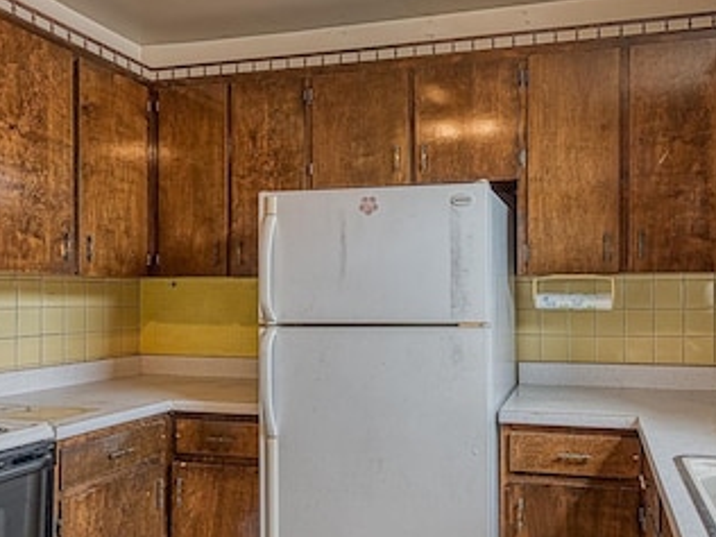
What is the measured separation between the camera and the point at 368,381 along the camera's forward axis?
7.32 feet

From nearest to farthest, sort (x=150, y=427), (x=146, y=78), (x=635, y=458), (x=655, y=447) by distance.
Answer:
(x=655, y=447)
(x=635, y=458)
(x=150, y=427)
(x=146, y=78)

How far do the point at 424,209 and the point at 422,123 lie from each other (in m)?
0.60

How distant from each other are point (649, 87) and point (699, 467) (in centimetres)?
142

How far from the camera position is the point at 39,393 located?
275 cm

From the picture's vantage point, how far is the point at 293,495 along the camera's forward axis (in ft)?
7.55

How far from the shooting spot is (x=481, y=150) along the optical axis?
2614 mm

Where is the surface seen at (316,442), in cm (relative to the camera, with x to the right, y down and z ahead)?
(-13, 56, 228)

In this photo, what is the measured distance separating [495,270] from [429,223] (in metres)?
0.27

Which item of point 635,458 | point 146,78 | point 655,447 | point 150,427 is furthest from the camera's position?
point 146,78

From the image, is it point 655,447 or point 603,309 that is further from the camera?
point 603,309

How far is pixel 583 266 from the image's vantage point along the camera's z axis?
8.21 ft

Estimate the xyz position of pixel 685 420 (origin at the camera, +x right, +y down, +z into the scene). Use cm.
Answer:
(98, 45, 208)

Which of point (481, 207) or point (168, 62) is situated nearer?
point (481, 207)

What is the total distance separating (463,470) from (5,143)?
5.79 feet

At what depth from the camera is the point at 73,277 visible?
9.09ft

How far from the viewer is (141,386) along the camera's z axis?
297 cm

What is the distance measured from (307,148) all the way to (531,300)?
1.07 m

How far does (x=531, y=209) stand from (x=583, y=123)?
1.15ft

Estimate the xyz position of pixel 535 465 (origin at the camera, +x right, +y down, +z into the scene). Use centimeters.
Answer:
(56, 62, 221)

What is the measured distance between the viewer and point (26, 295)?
2785mm

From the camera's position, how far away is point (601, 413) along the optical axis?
7.14ft
